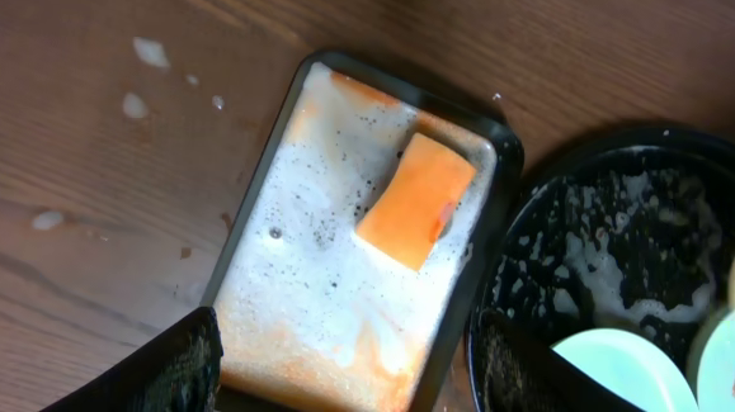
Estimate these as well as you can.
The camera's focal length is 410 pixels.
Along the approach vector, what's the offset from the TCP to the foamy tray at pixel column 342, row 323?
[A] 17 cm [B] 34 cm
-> A
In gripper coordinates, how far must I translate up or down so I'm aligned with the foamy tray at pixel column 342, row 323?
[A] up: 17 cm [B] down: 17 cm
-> B
